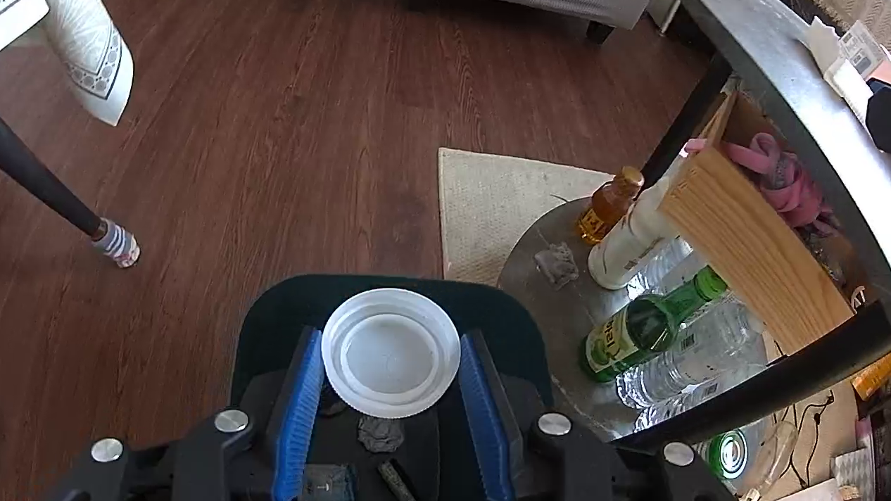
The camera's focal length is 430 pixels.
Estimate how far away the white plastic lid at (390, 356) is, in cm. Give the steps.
Real span ≈ 3.8 cm
Opposite edges: (390, 288), (390, 419)
Span in pixels = 419 − 288 = 131 px
Depth = focal length × real span ÷ span in pixels = 430 × 3.8 ÷ 131 = 12.5 cm
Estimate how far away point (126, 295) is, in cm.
56.3
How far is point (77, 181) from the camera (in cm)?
66.1
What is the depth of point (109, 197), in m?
0.65
